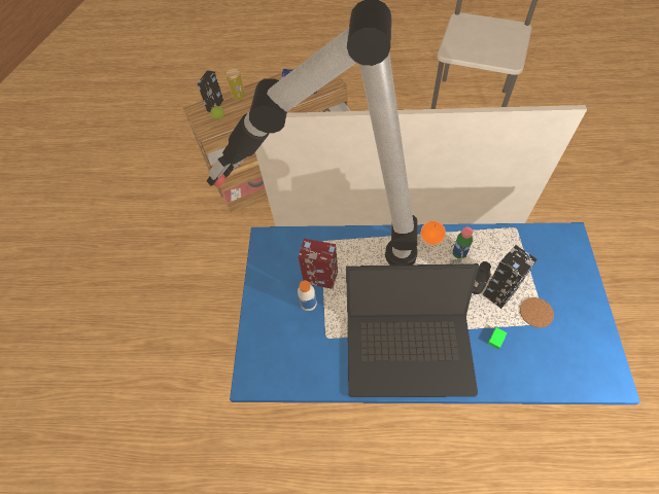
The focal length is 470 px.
How much distance lies between the bottle at pixel (x=462, y=243) and the coaster at pixel (x=536, y=312), point to point? -> 0.28 m
Calculate the distance from the spot at pixel (x=18, y=359) to the spot at pixel (x=403, y=395). -> 1.92 m
Does the spot at pixel (x=301, y=159) appear closer to the camera than the coaster at pixel (x=536, y=312) in this picture? Yes or no? -> no
Need depth of the spot at pixel (x=422, y=253) from the camera. -> 1.46 m
